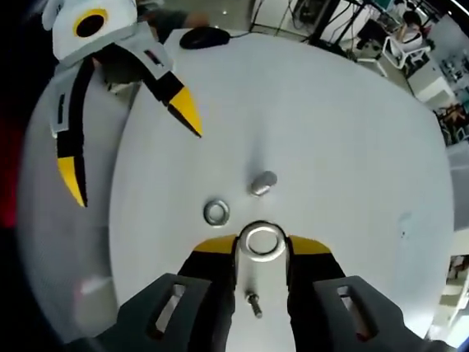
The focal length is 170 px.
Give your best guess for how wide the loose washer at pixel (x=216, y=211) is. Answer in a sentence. The real-world width of the loose washer at pixel (x=216, y=211) is close to 3.4 cm.
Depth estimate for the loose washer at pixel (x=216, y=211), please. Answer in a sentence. From where the picture was taken, the loose washer at pixel (x=216, y=211) is about 22.3 cm away.
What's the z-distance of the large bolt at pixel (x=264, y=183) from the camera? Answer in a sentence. The distance between the lens and the large bolt at pixel (x=264, y=183) is 18.1 cm.
